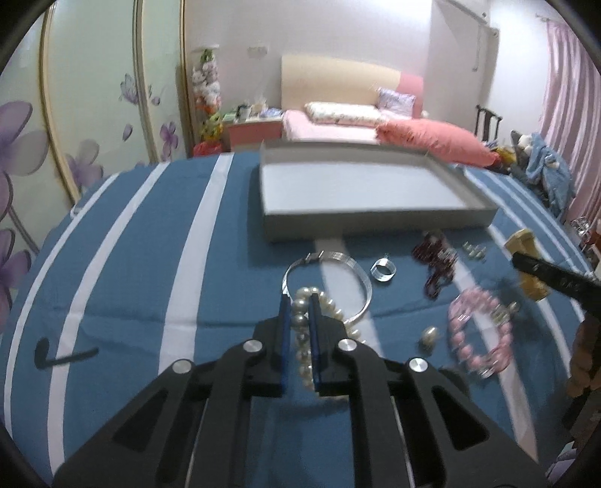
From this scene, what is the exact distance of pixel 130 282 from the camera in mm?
175

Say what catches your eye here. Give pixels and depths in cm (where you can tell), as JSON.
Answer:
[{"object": "loose pearl", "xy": [430, 334], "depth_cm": 14.3}, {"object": "ring", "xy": [383, 268]}, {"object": "white pearl bracelet", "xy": [301, 323]}, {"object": "grey shallow tray", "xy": [376, 222], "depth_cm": 22.3}, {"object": "pink bead bracelet", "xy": [481, 330]}, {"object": "silver bangle", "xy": [363, 278]}]

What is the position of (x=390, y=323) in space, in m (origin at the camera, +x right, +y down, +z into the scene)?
(0.070, 0.061, 0.162)

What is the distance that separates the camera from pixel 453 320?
0.15 meters

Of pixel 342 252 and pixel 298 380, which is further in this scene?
pixel 342 252

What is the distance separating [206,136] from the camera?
1.80m

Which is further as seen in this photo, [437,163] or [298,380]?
[437,163]

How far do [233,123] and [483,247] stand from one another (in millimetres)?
1927

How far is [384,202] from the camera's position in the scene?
28.4 centimetres

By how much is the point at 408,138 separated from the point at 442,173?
3.041 ft

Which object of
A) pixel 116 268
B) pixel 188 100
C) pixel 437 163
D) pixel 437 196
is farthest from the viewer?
pixel 188 100

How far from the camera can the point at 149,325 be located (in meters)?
0.15

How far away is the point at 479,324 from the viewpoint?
154mm

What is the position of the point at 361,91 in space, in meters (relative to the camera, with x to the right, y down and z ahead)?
(0.593, -1.472, 1.806)

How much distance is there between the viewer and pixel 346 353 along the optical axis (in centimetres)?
7.1

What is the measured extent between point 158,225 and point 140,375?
17.9cm

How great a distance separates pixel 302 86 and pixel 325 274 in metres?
2.13

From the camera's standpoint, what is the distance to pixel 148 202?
0.28m
